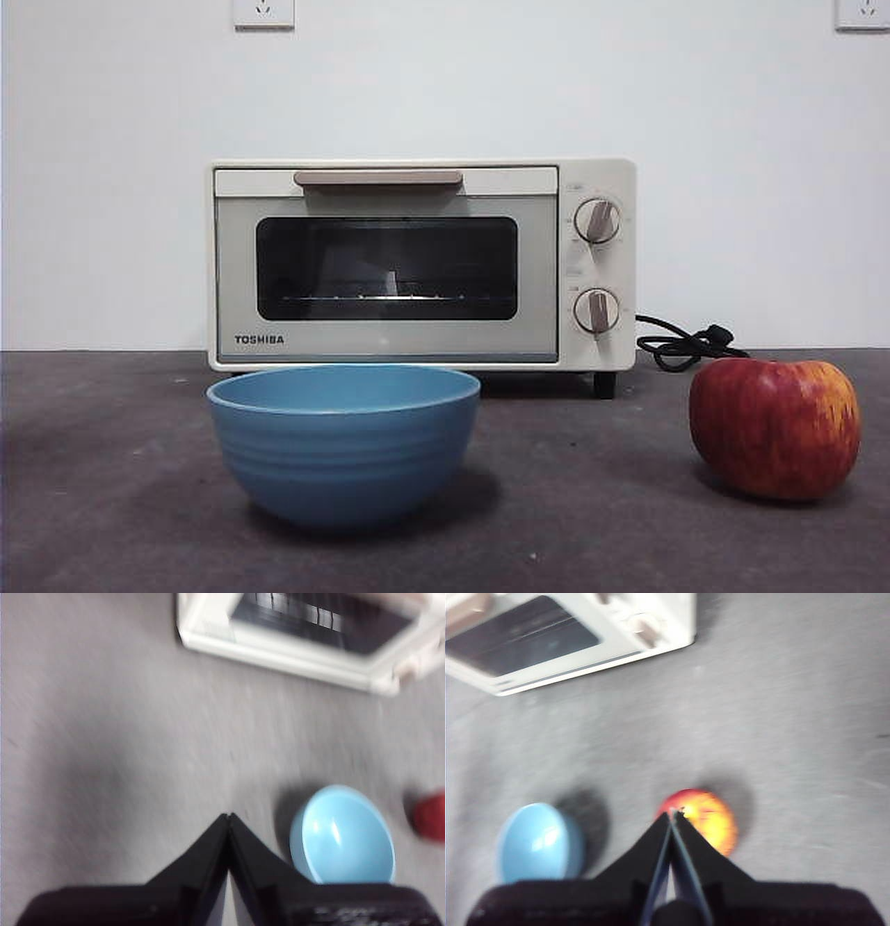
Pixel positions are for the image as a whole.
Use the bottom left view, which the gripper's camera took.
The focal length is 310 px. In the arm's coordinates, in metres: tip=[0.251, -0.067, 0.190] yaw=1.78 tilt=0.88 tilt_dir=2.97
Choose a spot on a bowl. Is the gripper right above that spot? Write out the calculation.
Bowl: pixel (342, 836)
Spot straight below the gripper: (145, 871)
Gap right in the image ≈ 0.227 m
Gap up in the image ≈ 0.047 m
Image right, in the arm's axes = (cos(yaw), sin(yaw)) = (cos(1.78), sin(1.78)) = (-0.208, 0.978)
Image up, in the arm's axes = (-sin(yaw), cos(yaw)) = (-0.978, -0.208)
Move = gap right · image right + gap up · image up = 0.227 · (-0.208, 0.978) + 0.047 · (-0.978, -0.208) = (-0.093, 0.212) m
New position = tip + move = (0.251, -0.067) + (-0.093, 0.212) = (0.158, 0.145) m
Length of the move = √((-0.093)² + 0.212²) = 0.232 m
Lined up (within 0.02 m)? 0.232 ≥ 0.02, so no
